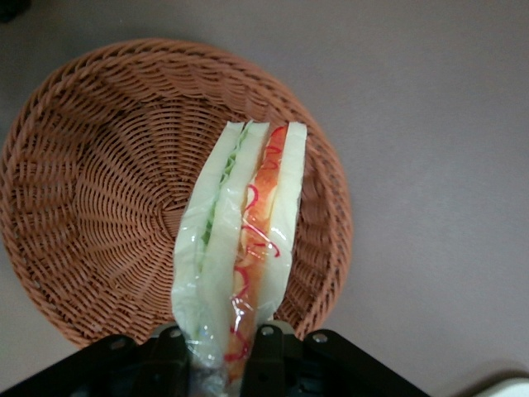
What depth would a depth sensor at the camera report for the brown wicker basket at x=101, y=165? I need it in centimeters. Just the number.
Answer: 28.9
